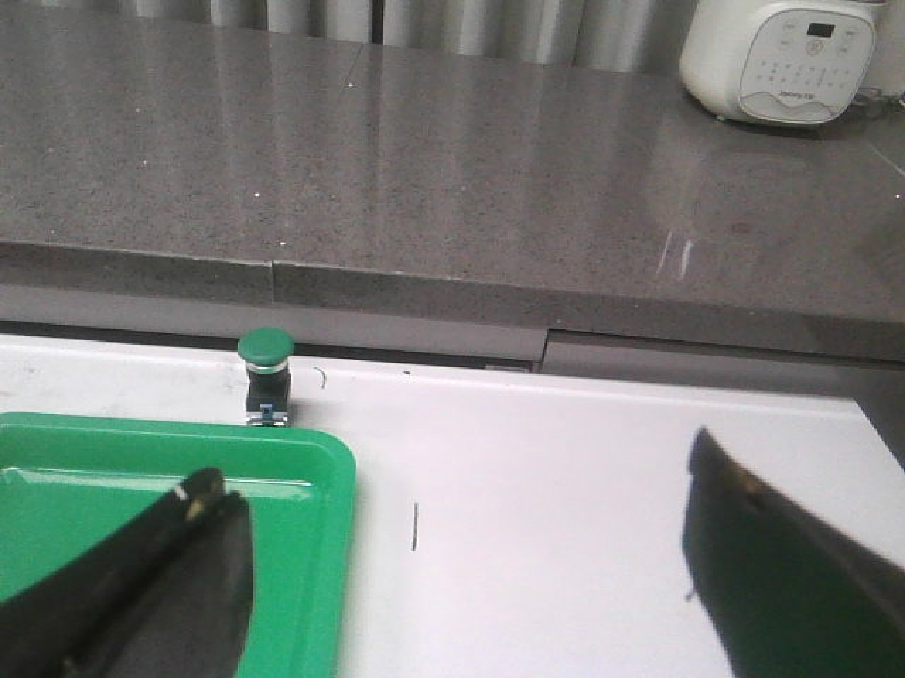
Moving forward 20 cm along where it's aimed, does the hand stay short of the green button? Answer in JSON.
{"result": true}
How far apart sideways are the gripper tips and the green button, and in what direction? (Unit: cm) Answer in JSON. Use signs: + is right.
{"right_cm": -13.3}
